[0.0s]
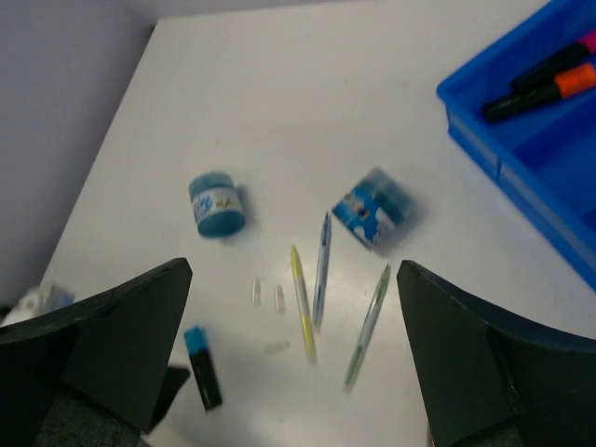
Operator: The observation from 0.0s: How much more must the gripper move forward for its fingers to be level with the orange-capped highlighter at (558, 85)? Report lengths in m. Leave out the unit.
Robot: 0.267
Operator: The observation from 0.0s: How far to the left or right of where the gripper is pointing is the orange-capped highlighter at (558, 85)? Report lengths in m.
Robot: right by 0.264
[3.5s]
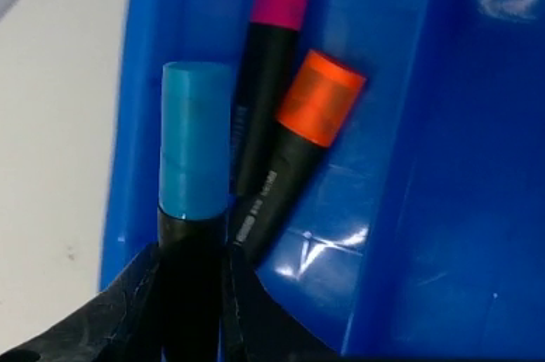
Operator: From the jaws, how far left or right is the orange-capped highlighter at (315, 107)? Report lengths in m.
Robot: right by 0.046
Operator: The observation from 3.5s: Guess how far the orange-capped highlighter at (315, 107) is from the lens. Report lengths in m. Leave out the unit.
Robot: 0.224
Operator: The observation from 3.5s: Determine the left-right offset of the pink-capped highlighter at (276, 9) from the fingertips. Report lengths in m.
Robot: right by 0.030
